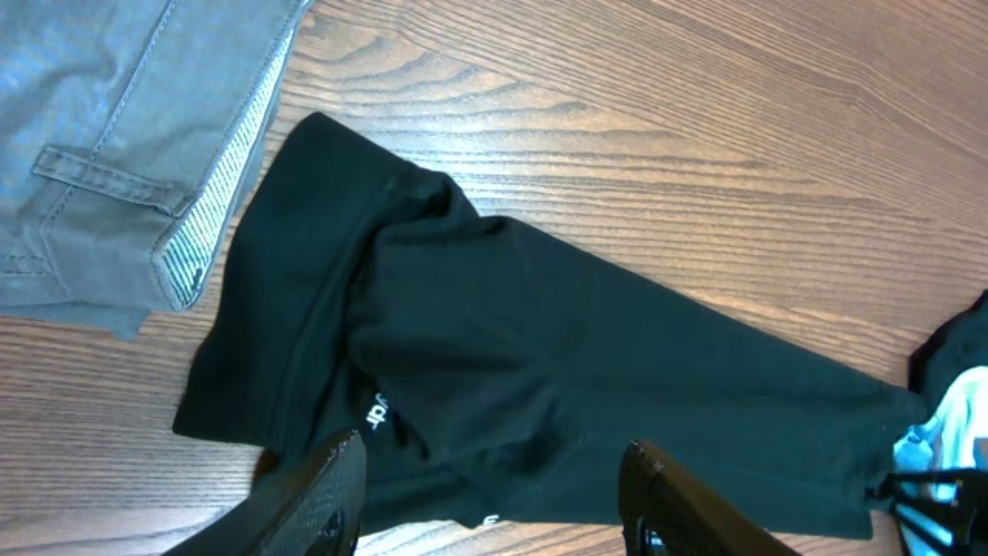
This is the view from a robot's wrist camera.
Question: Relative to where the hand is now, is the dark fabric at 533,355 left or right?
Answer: Right.

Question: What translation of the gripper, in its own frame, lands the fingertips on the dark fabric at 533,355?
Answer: 25 mm right; 126 mm down; 215 mm forward.

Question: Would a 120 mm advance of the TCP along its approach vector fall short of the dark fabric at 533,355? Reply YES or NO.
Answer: YES.

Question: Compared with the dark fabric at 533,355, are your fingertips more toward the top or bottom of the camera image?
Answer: Bottom.

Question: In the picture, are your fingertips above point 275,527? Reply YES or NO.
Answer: YES.

